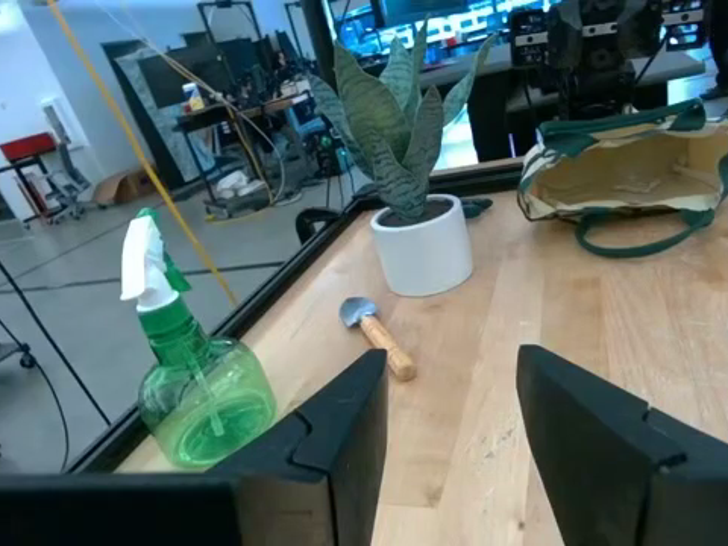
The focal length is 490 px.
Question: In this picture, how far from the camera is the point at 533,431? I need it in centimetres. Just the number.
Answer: 9.3

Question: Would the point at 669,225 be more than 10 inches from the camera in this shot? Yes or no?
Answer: yes

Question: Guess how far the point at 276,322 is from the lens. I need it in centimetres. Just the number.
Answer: 52.5

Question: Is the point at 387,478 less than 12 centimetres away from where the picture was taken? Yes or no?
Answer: no

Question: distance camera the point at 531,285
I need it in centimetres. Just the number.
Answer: 44.4

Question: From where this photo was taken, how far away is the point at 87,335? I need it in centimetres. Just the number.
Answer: 297.2

